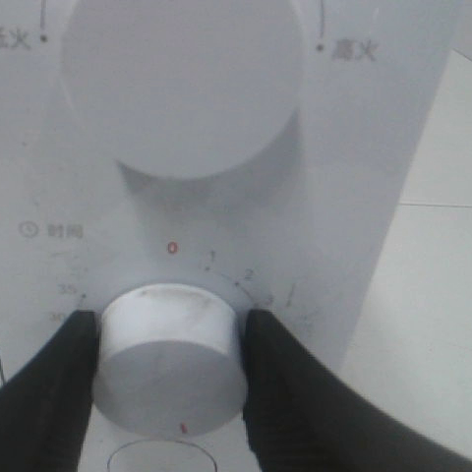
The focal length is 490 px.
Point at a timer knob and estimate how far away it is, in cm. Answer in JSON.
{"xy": [167, 366], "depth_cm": 10.9}
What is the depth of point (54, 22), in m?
0.086
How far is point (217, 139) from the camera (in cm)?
7.9
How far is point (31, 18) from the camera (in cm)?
8.6
